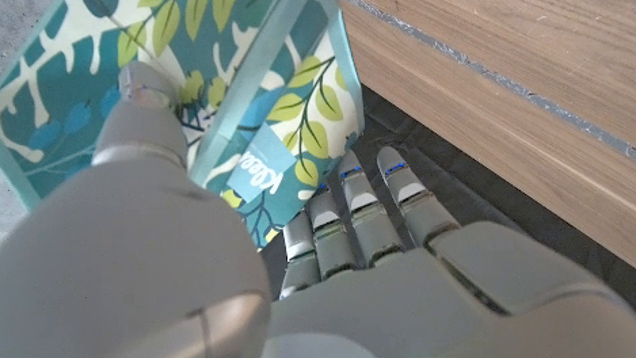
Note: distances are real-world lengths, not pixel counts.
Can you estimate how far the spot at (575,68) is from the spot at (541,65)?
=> That's roughly 3.1 centimetres.
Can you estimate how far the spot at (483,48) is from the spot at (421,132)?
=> That's roughly 31.2 centimetres.
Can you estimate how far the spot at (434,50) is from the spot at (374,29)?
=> That's roughly 11.9 centimetres.
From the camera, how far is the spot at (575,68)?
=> Roughly 27.5 centimetres.
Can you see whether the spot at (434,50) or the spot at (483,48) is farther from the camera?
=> The spot at (434,50), it's more distant.
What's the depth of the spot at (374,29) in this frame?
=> It's 49.8 centimetres away.
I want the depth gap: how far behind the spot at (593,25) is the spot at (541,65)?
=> That's about 6.6 centimetres.
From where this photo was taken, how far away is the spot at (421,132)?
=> About 65.3 centimetres from the camera.
